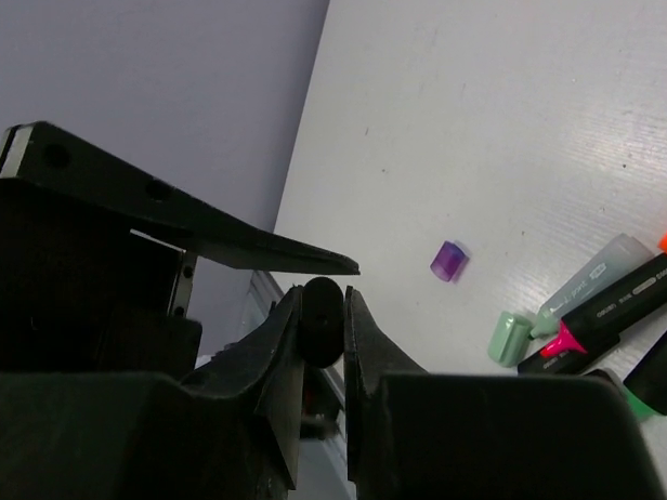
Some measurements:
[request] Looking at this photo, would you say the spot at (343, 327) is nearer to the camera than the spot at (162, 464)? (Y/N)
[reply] N
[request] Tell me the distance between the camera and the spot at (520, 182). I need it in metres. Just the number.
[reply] 0.351
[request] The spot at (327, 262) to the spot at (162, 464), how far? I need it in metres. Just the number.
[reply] 0.132
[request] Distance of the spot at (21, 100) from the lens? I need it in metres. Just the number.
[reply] 0.600
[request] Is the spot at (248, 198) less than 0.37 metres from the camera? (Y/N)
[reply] N
